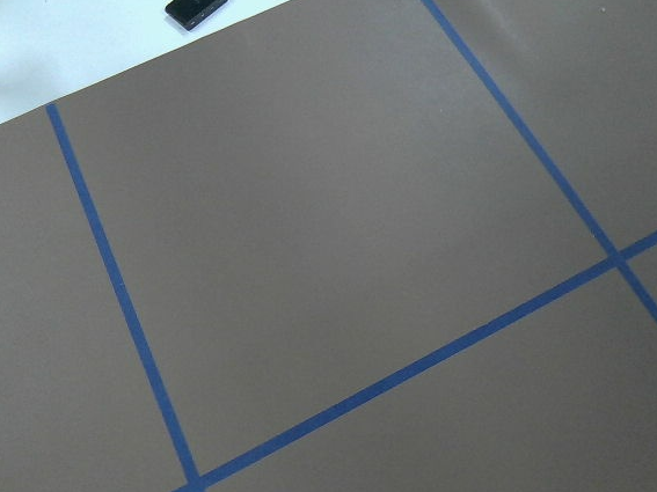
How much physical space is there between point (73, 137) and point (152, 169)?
0.091m

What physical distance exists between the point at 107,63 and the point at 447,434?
0.500 meters

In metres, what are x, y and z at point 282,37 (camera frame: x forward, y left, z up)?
(0.568, 0.048, 0.218)

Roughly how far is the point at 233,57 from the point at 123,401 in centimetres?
35.2

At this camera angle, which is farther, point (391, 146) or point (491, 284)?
point (391, 146)

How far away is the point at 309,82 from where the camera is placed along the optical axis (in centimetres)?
54.8

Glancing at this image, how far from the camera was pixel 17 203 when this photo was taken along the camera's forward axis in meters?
0.511

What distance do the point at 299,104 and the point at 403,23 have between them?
145mm

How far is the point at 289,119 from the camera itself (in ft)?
1.751

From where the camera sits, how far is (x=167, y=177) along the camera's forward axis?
0.516 meters

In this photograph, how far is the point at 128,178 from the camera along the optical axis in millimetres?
517

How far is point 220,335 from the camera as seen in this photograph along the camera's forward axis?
46.3 cm

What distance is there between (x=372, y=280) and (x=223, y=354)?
0.474 feet

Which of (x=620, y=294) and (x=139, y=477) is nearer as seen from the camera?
(x=139, y=477)

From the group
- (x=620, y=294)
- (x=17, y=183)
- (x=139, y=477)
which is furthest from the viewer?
(x=17, y=183)

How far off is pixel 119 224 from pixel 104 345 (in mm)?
113

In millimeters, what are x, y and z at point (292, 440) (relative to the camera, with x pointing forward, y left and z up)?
(433, 29, -158)

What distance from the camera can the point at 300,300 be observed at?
0.472 m

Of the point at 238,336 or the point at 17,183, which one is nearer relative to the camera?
the point at 238,336

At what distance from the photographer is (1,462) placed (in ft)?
1.421

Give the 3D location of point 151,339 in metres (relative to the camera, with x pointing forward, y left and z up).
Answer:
(0.464, 0.153, -0.081)

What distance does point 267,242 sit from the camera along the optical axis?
49.1cm

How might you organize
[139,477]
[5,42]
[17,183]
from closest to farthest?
[139,477] → [17,183] → [5,42]
